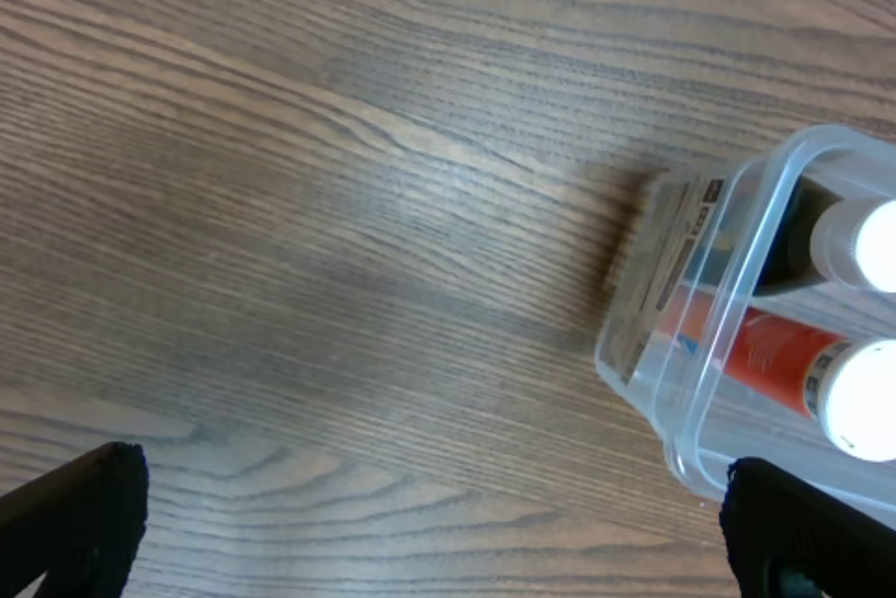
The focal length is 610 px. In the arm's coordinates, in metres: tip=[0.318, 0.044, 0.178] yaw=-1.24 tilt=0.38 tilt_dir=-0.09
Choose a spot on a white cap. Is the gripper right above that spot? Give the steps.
White cap: at (874, 235)
Where the gripper would land: (365, 292)
Gap right in the image ~ 0.150 m
Gap up in the image ~ 0.033 m
Image right, in the arm's axes = (cos(yaw), sin(yaw)) = (cos(-1.24), sin(-1.24)) = (0.325, -0.946)
Image up, in the arm's axes = (-sin(yaw), cos(yaw)) = (0.946, 0.325)
Move = gap right * image right + gap up * image up = 0.150 * (0.325, -0.946) + 0.033 * (0.946, 0.325) = (0.080, -0.131) m
Goal = tip + move = (0.318, 0.044) + (0.080, -0.131) = (0.398, -0.087) m
Length of the move = sqrt(0.080**2 + (-0.131)**2) = 0.153 m
Lined up (within 0.02 m)? 0.153 >= 0.02, so no
